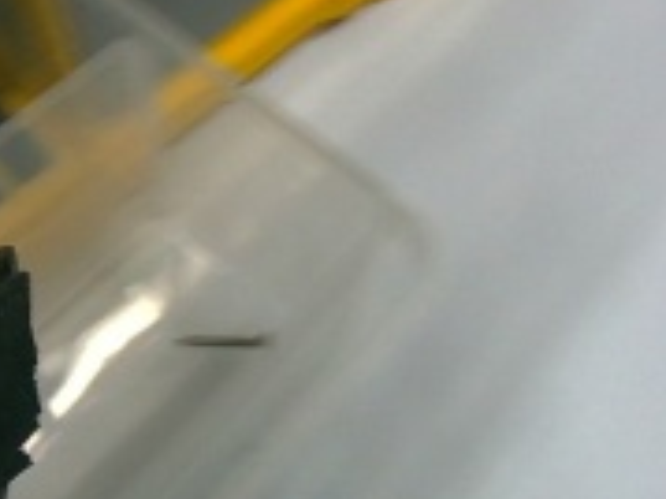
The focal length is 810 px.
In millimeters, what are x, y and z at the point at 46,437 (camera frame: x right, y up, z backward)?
(-79, -52, -222)

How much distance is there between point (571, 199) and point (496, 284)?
4.5 cm

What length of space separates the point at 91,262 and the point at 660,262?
7.14 inches

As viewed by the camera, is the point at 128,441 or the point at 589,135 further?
the point at 589,135

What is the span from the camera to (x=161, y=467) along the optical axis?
0.22 meters

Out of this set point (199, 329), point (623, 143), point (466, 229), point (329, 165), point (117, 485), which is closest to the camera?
point (329, 165)

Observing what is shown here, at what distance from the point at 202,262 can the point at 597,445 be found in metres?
0.13

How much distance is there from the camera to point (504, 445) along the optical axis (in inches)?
9.20

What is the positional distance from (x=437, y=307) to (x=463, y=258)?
2.0 cm

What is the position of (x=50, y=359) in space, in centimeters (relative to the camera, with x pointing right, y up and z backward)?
(-8.2, -3.2, -23.2)

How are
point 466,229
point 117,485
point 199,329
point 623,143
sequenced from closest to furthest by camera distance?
1. point 117,485
2. point 199,329
3. point 466,229
4. point 623,143

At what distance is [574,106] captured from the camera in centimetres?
29.7

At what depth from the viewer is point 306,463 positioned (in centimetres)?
22.6

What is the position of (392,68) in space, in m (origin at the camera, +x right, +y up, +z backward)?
(0.022, 0.066, -0.297)

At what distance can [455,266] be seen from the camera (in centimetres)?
26.1

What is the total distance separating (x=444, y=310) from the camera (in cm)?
25.3

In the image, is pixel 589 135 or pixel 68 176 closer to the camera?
pixel 68 176

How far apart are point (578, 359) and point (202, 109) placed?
14.4 centimetres

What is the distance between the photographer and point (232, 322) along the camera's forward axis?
0.800 feet

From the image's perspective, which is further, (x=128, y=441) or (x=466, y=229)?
(x=466, y=229)

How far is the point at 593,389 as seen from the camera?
245 millimetres

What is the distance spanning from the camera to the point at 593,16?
0.32 m

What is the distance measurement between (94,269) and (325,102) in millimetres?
103
